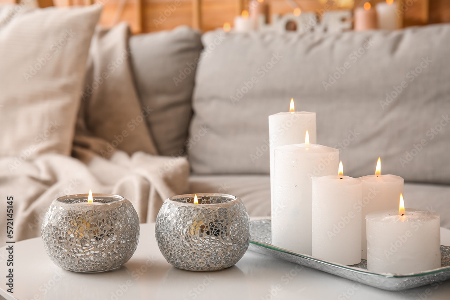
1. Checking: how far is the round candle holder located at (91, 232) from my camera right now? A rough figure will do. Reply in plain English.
The estimated depth of the round candle holder located at (91, 232) from the camera is 733mm.
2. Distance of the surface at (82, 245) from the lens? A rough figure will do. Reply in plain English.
Measured from the camera, the surface at (82, 245) is 732mm away.
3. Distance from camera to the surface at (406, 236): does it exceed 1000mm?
No.
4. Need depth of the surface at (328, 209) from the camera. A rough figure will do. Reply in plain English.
In camera coordinates, the surface at (328, 209) has a depth of 751mm.
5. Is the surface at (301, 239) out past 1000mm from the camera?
No.
